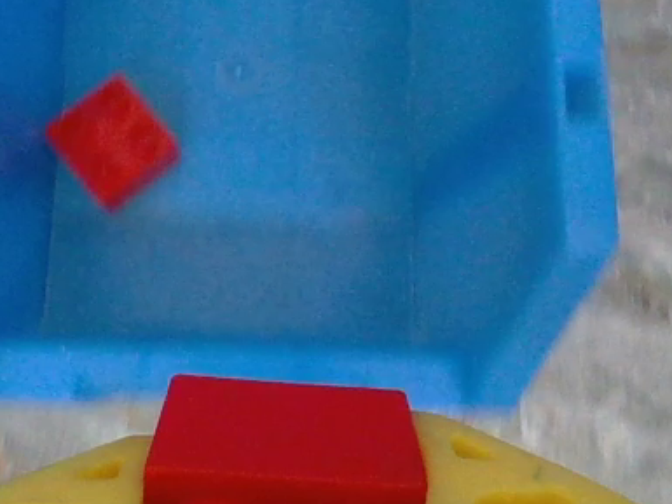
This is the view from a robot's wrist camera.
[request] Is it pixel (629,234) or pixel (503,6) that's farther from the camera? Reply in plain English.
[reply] Pixel (629,234) is deeper.
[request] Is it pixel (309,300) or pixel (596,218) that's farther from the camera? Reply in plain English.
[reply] Pixel (309,300) is deeper.
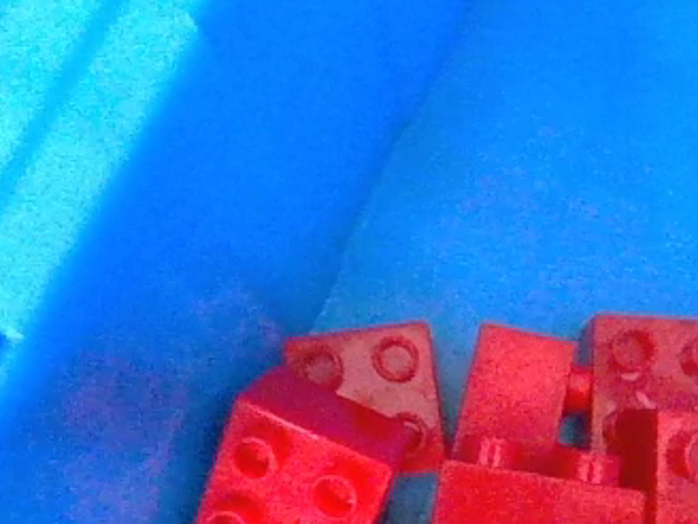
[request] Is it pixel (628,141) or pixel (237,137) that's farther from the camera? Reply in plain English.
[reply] Pixel (628,141) is deeper.
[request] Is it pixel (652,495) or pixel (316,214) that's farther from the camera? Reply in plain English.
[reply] Pixel (316,214) is deeper.
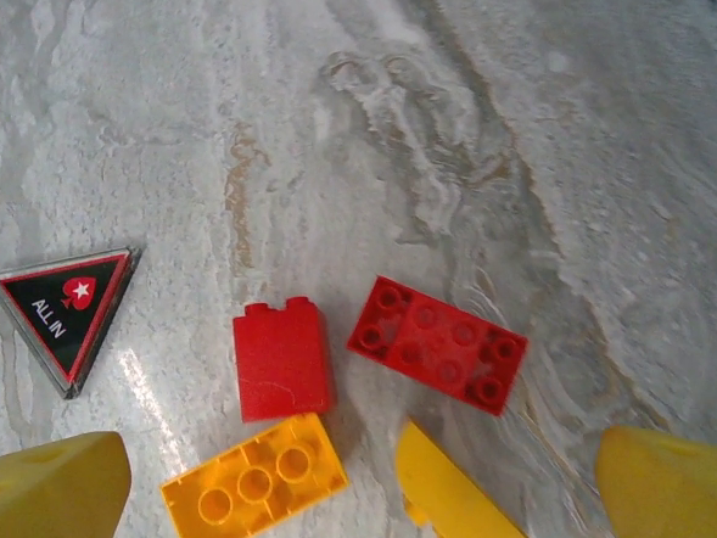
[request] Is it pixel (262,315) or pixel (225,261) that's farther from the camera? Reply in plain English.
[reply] Pixel (225,261) is deeper.
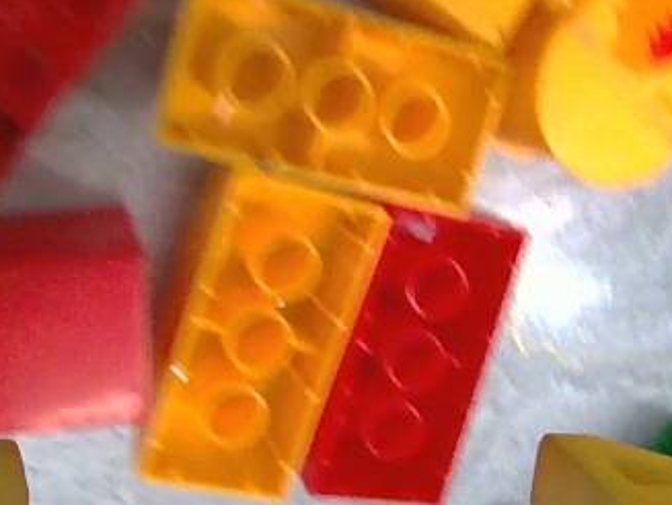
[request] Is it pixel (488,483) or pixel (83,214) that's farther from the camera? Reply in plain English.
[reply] Pixel (488,483) is deeper.
